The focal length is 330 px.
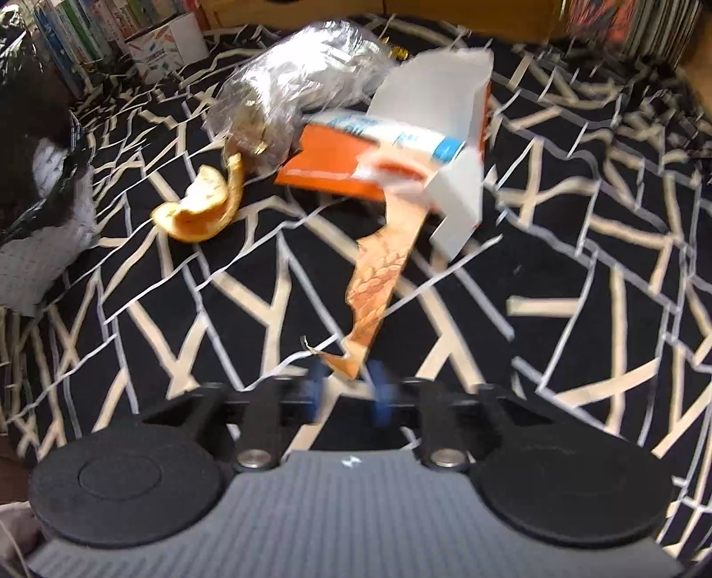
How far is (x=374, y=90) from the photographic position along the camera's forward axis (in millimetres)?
226

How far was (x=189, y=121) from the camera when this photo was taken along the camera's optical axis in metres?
0.313

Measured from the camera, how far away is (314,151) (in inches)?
8.36

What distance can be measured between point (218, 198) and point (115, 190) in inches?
6.82

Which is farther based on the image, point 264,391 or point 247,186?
point 247,186

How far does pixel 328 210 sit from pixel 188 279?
0.113 m

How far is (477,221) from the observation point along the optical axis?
189 mm

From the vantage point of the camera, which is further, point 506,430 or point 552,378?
point 552,378

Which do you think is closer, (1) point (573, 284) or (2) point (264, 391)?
(2) point (264, 391)

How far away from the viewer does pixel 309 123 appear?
21.7cm

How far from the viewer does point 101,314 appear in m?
0.221

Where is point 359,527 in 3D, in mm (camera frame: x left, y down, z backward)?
(-1, 36, -40)

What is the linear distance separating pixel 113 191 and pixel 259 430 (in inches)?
13.80

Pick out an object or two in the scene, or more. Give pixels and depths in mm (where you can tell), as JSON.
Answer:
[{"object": "crinkled clear wrapper", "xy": [289, 89]}, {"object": "orange peel", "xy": [203, 206], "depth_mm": 224}]

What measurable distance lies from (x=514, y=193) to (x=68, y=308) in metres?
0.397

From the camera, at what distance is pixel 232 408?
8.1cm

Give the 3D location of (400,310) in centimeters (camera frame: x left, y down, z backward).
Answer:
(-2.9, 1.6, -19.2)

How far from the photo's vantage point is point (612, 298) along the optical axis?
172 millimetres
